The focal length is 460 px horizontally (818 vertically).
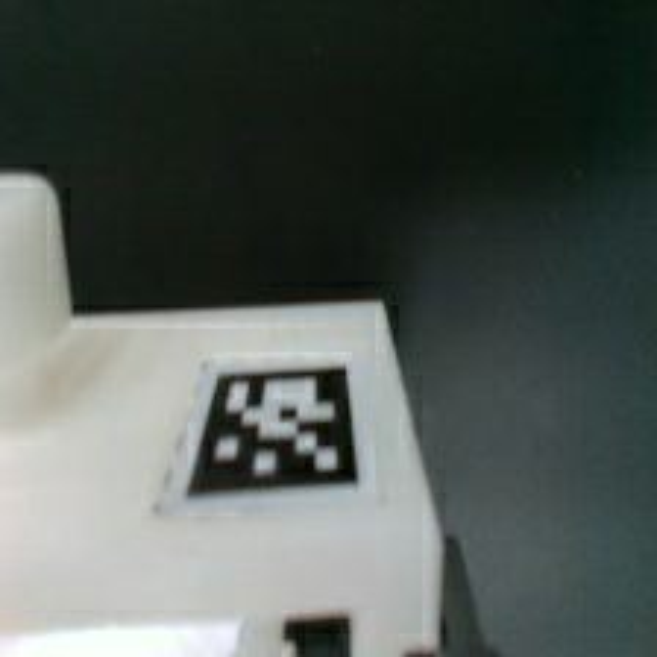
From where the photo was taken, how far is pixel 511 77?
0.098m

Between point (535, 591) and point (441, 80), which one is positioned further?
point (535, 591)

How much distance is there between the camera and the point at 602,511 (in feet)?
0.381

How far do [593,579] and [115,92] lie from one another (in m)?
0.131

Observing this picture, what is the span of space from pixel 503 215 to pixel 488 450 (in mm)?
32

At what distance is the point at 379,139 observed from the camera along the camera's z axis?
0.100 m

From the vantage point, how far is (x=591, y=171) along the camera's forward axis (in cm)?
10.2

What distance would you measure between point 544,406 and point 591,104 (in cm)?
4.0

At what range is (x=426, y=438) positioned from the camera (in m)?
0.112

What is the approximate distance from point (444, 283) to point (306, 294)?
31 mm

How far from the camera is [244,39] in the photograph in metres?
0.096

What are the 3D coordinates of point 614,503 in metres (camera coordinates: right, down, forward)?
(0.070, 0.025, 0.116)

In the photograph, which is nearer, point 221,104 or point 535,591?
point 221,104

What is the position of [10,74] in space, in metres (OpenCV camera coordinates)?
(-0.067, -0.029, 0.096)

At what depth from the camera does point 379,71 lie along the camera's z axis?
98mm

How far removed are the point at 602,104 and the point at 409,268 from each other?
4.5cm

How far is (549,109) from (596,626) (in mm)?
77

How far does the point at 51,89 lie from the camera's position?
3.81 inches

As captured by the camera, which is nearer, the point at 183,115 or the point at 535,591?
the point at 183,115

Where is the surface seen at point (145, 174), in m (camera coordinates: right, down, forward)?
(-0.041, -0.018, 0.100)

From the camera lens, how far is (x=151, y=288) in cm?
10.4
